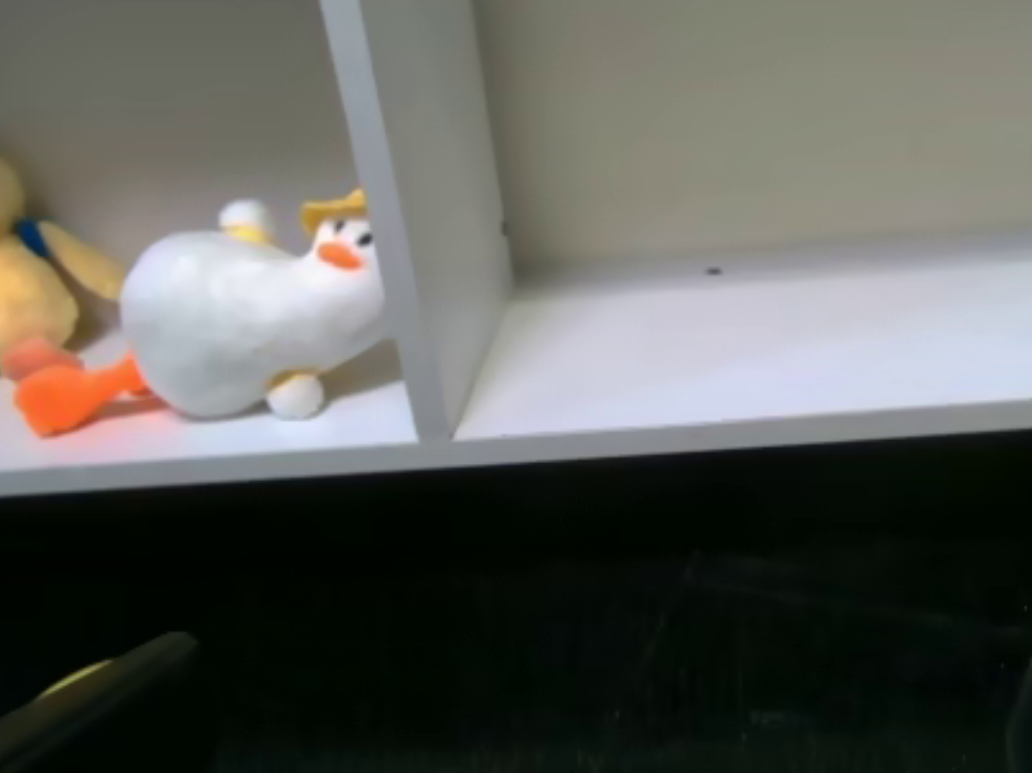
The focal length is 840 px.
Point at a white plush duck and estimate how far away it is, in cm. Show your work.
Position in the image: (250, 317)
Edge pixels: (190, 234), (206, 415)
Size in pixels = √((206 − 190)² + (415 − 234)²) = 182 px
True size ≈ 7.3 cm
Depth = focal length × true size ÷ size in pixels = 840 × 7.3 ÷ 182 = 33.7 cm
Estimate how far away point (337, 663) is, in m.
0.347
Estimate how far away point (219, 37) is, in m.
0.411
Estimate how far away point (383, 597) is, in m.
0.378
